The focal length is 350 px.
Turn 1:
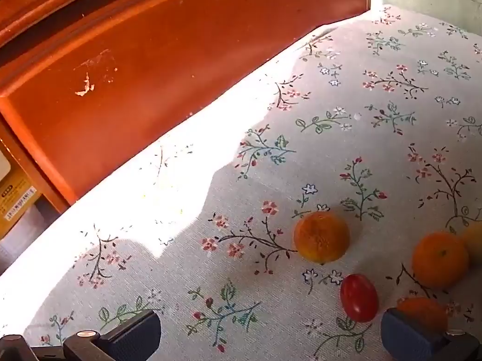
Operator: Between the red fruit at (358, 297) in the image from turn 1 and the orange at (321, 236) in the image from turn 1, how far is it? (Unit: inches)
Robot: about 1.5 inches
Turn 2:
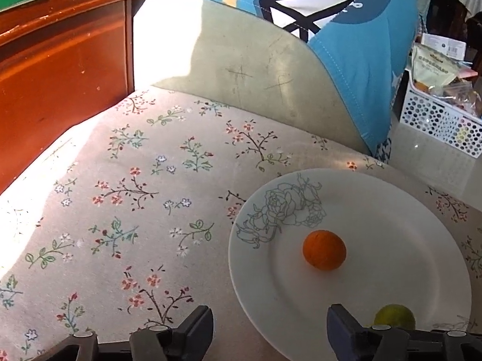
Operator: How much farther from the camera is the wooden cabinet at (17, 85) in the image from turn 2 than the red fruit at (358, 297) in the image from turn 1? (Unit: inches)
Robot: 2.5 inches
